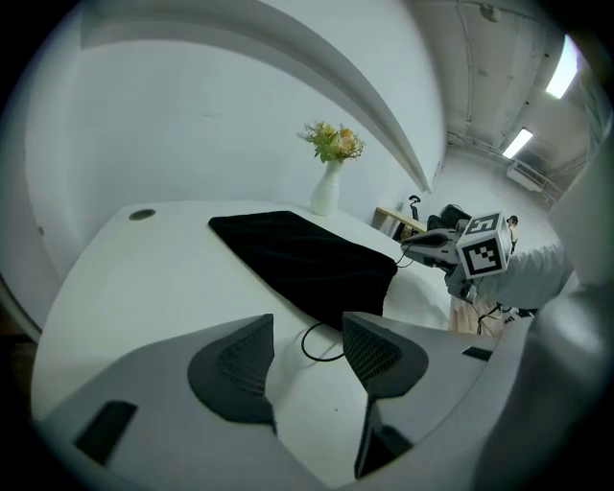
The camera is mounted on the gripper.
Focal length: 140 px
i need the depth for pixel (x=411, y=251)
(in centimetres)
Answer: I'd say 24.5 centimetres.
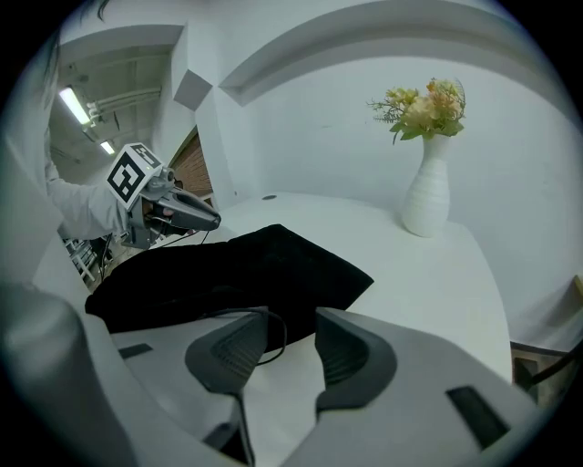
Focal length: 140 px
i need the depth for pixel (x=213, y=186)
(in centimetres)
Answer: I'd say 104.0 centimetres.
